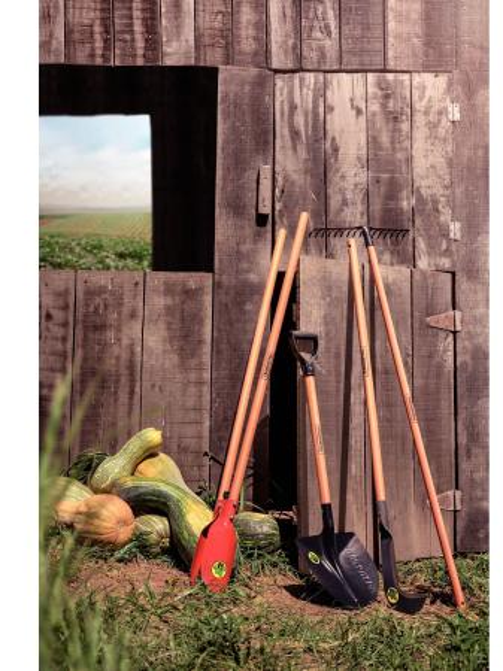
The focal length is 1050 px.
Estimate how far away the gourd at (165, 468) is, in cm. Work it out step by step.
Endpoints: (134, 472), (190, 489)
Real size ~ 25.2 cm
Size in the image = sqrt((190 - 134)**2 + (489 - 472)**2) = 59 px
Depth = focal length * real size / size in the image = 1050 * 25.2 / 59 = 448.5 cm
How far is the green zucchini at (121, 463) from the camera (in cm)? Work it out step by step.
Endpoints: (91, 489), (161, 431)
Real size ~ 38.3 cm
Size in the image = sqrt((161 - 91)**2 + (489 - 431)**2) = 91 px
Depth = focal length * real size / size in the image = 1050 * 38.3 / 91 = 441.9 cm
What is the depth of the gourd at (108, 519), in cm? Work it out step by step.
Endpoints: (73, 519), (135, 519)
Real size ~ 24.1 cm
Size in the image = 135 - 73 = 62 px
Depth = focal length * real size / size in the image = 1050 * 24.1 / 62 = 408.1 cm
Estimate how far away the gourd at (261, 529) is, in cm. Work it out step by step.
Endpoints: (236, 530), (279, 530)
Real size ~ 17.9 cm
Size in the image = 279 - 236 = 43 px
Depth = focal length * real size / size in the image = 1050 * 17.9 / 43 = 437.1 cm
